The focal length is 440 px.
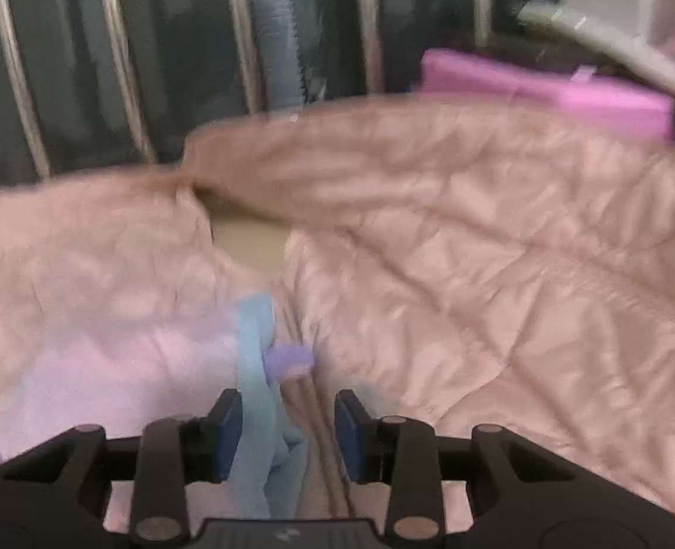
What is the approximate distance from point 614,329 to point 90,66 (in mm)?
556

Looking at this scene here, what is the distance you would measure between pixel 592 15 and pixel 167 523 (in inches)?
19.71

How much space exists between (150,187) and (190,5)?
215mm

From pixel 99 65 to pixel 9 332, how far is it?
1.093ft

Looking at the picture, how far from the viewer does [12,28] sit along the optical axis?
0.33 m

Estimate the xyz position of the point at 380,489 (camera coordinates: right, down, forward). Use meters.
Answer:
(0.018, 0.083, 0.157)

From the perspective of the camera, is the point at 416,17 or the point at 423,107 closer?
the point at 423,107

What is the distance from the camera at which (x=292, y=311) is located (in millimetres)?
262

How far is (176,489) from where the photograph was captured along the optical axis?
65mm

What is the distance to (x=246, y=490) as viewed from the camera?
0.15 metres

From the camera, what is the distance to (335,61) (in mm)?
504

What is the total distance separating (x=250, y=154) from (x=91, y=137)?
0.31m

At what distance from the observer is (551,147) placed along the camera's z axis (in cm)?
21.6

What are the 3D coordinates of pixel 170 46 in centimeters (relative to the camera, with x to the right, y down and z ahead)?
(-18.1, -26.0, 42.3)

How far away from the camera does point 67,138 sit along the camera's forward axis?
45.0 centimetres

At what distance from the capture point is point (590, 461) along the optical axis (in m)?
0.16

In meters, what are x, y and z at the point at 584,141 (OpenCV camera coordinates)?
(0.135, -0.073, 0.204)

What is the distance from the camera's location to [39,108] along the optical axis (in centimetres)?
40.6

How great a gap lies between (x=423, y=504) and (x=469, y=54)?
428 mm

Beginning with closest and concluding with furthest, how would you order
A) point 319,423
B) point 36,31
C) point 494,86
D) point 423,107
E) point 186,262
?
point 319,423 < point 423,107 < point 494,86 < point 186,262 < point 36,31

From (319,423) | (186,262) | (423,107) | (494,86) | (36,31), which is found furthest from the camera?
(36,31)

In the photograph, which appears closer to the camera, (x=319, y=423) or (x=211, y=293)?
(x=319, y=423)
